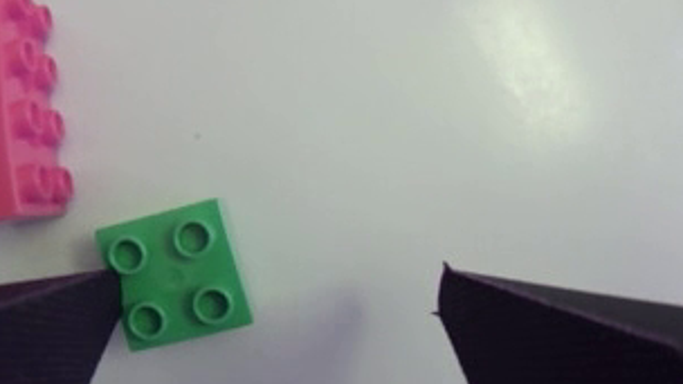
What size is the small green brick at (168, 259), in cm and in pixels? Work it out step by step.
True span ≈ 3.0 cm
Opposite edges: (156, 215), (191, 338)
Apparent span = sqrt((191 - 156)^2 + (338 - 215)^2) = 128 px
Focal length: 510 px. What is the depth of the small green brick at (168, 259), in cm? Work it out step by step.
Distance from the camera = focal length * true span / apparent span = 510 * 3.0 / 128 = 12.0 cm
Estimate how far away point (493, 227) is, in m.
0.138
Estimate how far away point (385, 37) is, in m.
0.143
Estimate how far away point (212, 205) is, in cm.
11.7
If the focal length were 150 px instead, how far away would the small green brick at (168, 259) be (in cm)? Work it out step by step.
Distance from the camera = focal length * true span / apparent span = 150 * 3.0 / 128 = 3.5 cm
